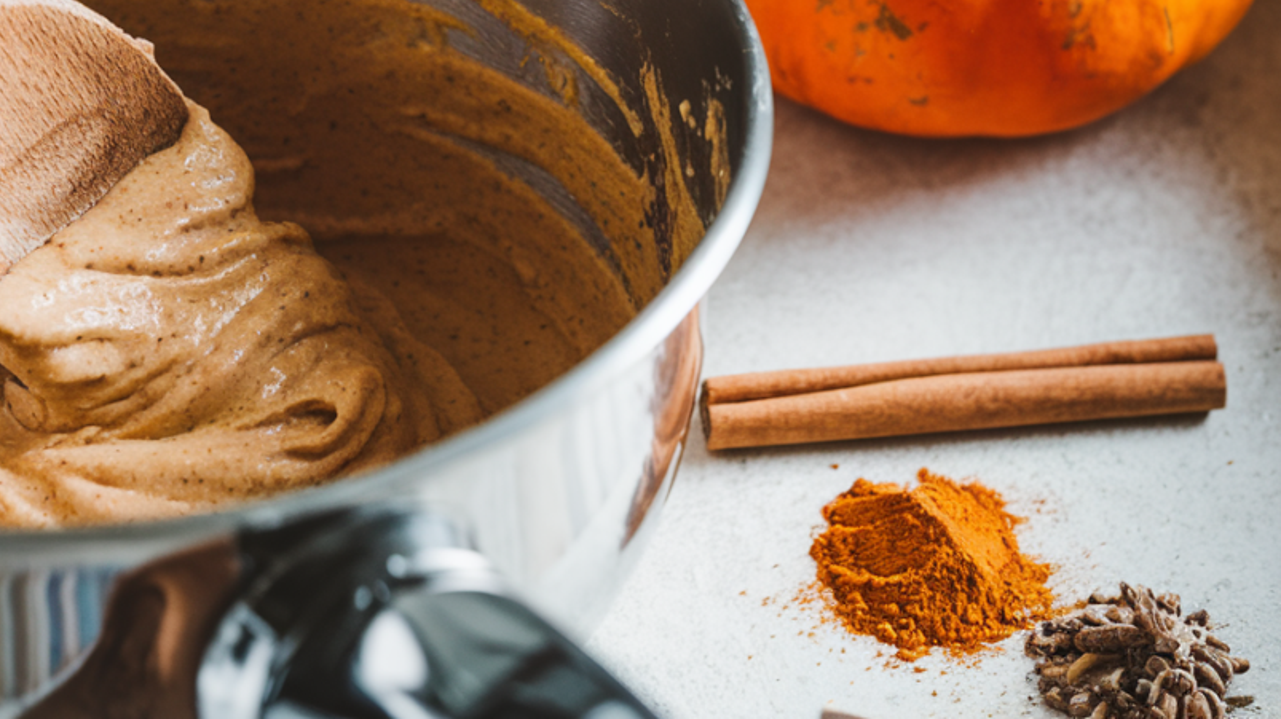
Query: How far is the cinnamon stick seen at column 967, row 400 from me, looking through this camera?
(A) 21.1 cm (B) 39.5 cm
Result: B
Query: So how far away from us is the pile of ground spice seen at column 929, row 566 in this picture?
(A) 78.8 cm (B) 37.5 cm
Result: B
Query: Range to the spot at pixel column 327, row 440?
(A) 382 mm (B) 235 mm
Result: A
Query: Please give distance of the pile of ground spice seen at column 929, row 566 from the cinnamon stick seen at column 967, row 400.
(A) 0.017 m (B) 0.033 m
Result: B
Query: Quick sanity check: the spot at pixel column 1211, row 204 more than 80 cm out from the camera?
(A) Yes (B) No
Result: B
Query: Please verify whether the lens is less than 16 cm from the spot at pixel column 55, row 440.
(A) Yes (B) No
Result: B
